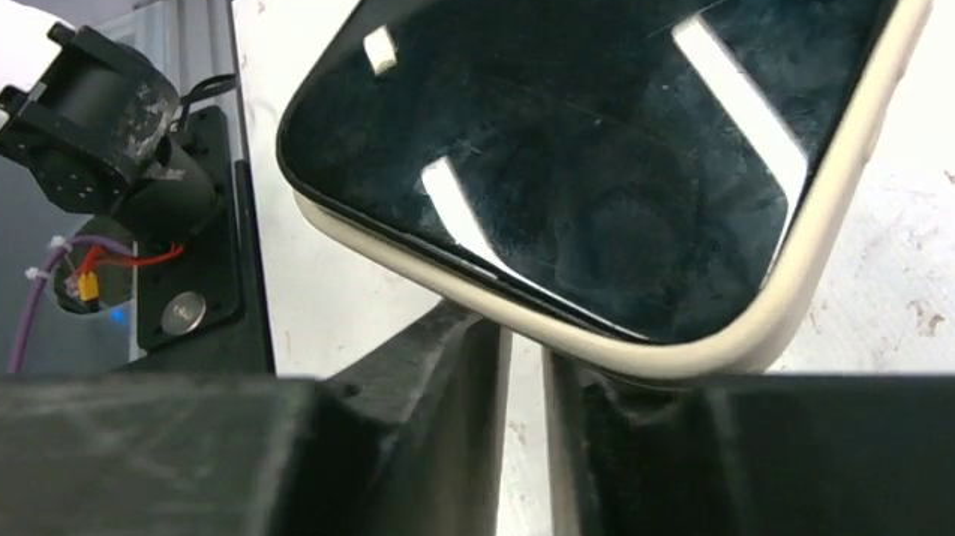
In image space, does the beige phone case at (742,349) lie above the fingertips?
no
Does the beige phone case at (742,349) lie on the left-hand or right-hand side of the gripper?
right
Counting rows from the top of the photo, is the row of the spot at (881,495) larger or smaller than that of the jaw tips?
larger
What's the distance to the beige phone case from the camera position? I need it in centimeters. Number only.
6.4
